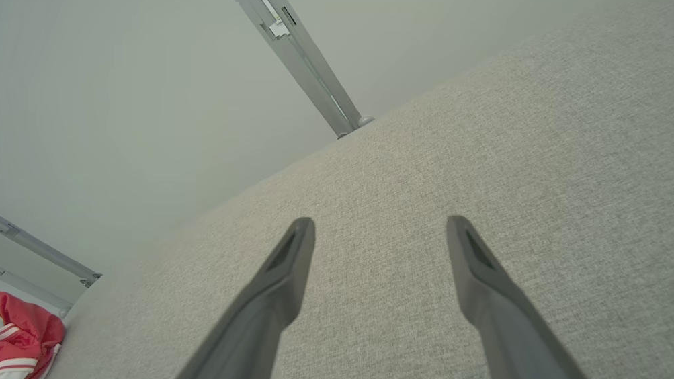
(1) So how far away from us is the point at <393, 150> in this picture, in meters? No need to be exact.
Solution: around 0.32m
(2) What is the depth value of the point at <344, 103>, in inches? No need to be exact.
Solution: around 27in
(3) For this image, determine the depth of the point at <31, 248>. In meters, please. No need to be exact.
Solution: around 0.96m
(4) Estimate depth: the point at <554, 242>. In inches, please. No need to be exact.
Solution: around 7in
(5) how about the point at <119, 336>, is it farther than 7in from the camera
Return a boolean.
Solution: true
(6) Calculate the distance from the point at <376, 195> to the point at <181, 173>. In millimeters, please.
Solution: around 656mm
